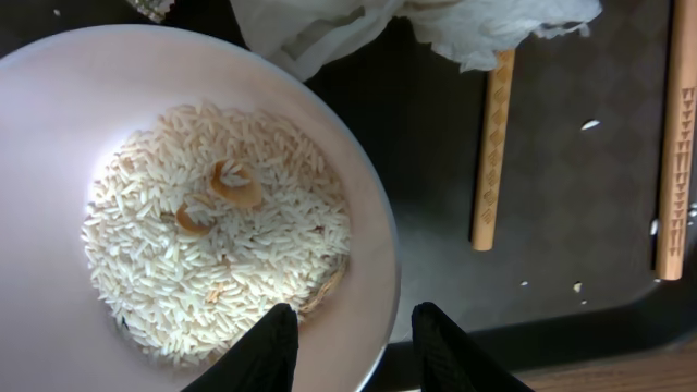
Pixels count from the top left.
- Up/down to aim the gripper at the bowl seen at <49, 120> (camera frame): up
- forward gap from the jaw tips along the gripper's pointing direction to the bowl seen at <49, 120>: 0.9 in
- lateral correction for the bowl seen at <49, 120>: 3.2 in to the left
